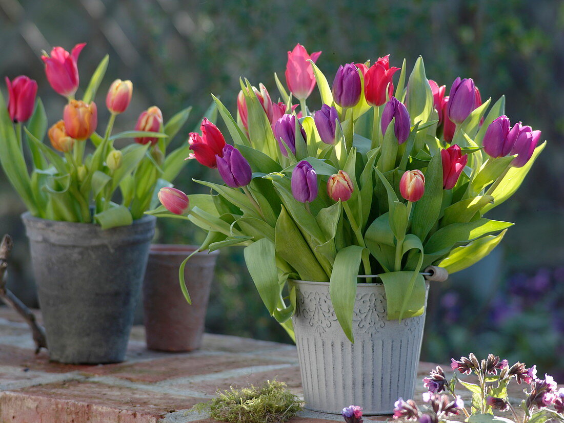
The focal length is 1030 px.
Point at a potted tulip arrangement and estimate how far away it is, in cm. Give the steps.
Pixel: (356, 210)
Opposite edges: (305, 399), (418, 58)
Size in the image = sqrt((418 - 305)^2 + (399 - 58)^2) = 359 px
True size: about 42.5 cm
Distance from the camera = focal length * true size / size in the image = 1030 * 42.5 / 359 = 121.9 cm
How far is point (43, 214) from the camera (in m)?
1.506
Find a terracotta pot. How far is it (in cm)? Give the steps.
Pixel: (170, 299)
Opposite edges: (170, 351), (182, 245)
Size in the image = sqrt((182 - 170)^2 + (351 - 245)^2) = 107 px
True size: about 16.7 cm
Distance from the camera = focal length * true size / size in the image = 1030 * 16.7 / 107 = 160.8 cm
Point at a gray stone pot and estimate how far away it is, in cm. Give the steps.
Pixel: (88, 285)
Opposite edges: (87, 362), (88, 224)
Size in the image = sqrt((88 - 87)^2 + (362 - 224)^2) = 138 px
True size: about 20.1 cm
Distance from the camera = focal length * true size / size in the image = 1030 * 20.1 / 138 = 150.0 cm
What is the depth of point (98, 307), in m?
1.490
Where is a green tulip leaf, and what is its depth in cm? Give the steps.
Pixel: (345, 286)
Opposite edges: (349, 246), (349, 339)
Size in the image = 339 - 246 = 93 px
True size: about 10.6 cm
Distance from the camera = focal length * true size / size in the image = 1030 * 10.6 / 93 = 117.4 cm
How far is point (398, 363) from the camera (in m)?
1.227
